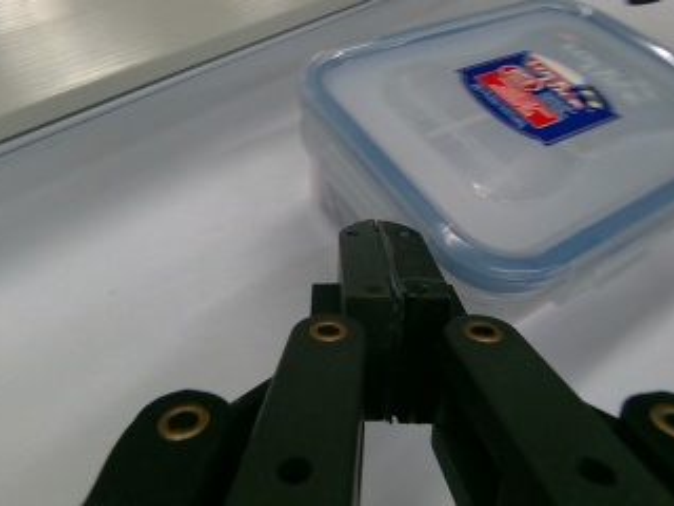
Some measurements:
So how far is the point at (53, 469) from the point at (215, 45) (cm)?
They're about 17.6 cm apart.

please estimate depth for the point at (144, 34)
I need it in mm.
The camera is 201 mm from the point at (144, 34).

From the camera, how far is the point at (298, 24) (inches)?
Maybe 9.1 in.

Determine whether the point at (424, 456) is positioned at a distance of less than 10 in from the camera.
yes

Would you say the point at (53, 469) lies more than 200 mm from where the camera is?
no

